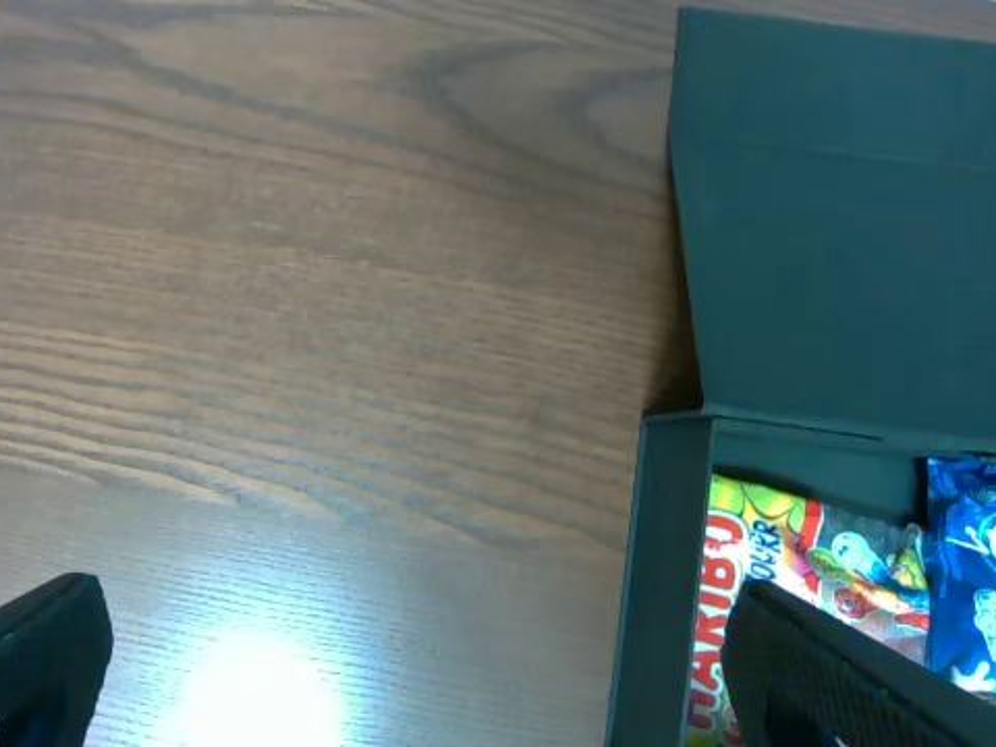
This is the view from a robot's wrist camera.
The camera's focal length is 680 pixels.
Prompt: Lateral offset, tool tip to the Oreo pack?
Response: right: 27.6 cm

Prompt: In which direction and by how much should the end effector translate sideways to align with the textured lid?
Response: right: 23.3 cm

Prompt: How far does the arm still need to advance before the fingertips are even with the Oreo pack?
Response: ~18.0 cm

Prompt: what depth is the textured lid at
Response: ~33.3 cm

